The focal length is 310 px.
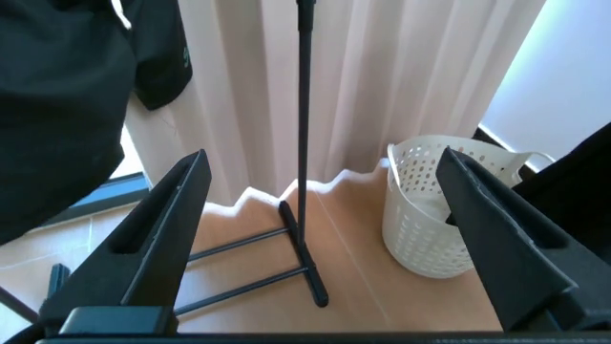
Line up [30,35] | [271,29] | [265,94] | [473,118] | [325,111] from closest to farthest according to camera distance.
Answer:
1. [30,35]
2. [271,29]
3. [265,94]
4. [325,111]
5. [473,118]

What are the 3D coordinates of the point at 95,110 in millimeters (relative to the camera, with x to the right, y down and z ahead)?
(-300, -91, 451)

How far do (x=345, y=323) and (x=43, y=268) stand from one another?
1.00 m

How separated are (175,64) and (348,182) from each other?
2.837 ft

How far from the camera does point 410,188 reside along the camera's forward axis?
3.839 feet

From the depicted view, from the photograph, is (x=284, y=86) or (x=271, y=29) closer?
(x=271, y=29)

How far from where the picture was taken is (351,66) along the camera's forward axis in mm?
943

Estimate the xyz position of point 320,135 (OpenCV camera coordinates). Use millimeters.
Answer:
(65, -132, 1102)

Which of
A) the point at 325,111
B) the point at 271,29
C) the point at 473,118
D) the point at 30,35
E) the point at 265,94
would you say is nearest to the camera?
the point at 30,35

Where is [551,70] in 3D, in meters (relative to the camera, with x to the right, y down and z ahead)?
(0.886, -0.364, 1.094)

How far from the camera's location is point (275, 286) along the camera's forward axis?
3.289 feet

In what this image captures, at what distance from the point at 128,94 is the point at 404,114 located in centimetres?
94.1

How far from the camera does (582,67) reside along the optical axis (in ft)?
3.32

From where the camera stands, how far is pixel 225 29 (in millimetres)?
799

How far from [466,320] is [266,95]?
0.90 metres

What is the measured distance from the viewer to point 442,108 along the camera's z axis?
1.23 metres

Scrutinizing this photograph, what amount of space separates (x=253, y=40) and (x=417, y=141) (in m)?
0.60

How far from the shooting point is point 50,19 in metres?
0.38

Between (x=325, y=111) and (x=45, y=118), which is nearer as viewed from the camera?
(x=45, y=118)

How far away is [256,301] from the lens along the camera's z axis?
96.7 centimetres

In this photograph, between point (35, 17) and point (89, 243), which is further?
point (89, 243)

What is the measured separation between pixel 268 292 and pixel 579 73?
1248 mm

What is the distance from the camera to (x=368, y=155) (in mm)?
1248
